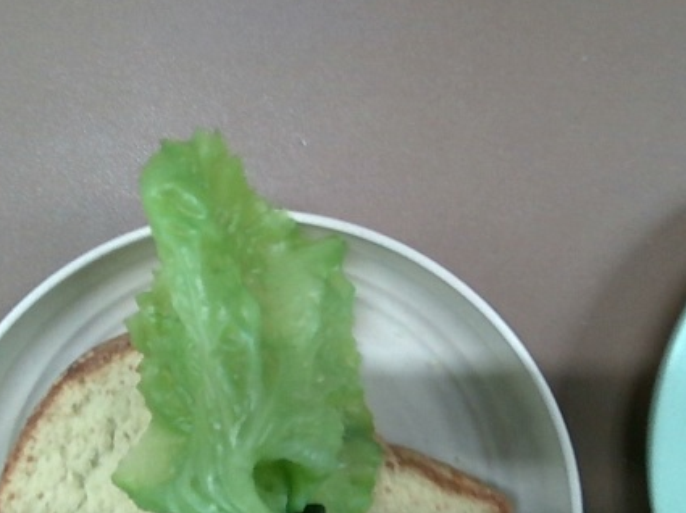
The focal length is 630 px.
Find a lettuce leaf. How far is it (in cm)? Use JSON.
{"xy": [262, 429], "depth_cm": 13.4}
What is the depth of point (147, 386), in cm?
14.7
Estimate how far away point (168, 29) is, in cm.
20.6
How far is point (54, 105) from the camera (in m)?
0.206
